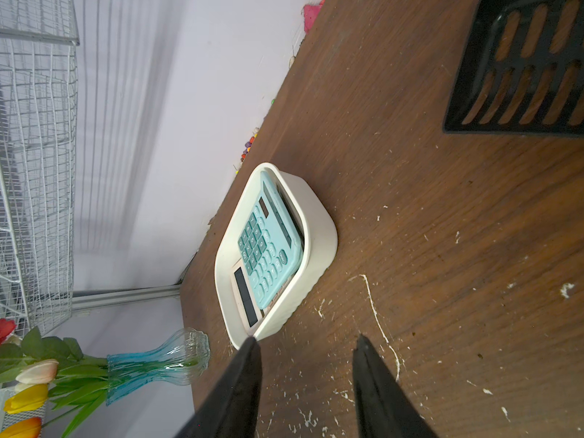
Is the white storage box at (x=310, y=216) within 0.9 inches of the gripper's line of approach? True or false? false
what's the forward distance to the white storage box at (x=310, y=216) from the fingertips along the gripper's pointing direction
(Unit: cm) About 18.1 centimetres, forward only.
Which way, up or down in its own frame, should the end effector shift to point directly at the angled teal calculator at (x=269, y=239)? Move down.
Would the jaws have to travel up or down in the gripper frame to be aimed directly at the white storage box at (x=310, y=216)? To aim directly at the white storage box at (x=310, y=216), the end effector must shift, in its own frame, down.
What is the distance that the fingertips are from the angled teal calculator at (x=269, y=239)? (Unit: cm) Roughly 23.3 centimetres.
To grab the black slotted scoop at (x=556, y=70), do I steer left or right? From what I can see, right.
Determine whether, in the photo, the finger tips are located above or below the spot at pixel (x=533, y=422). The finger tips appear above the spot at pixel (x=533, y=422) in the photo.
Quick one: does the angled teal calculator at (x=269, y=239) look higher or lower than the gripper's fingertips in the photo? In the photo, the angled teal calculator at (x=269, y=239) appears higher than the gripper's fingertips.
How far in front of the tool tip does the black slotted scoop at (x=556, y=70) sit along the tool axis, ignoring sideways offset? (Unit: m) Roughly 0.131 metres ahead of the tips.
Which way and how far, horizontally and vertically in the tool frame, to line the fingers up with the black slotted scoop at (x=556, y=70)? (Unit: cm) The gripper should go 17.2 centimetres to the right and 9.4 centimetres up.
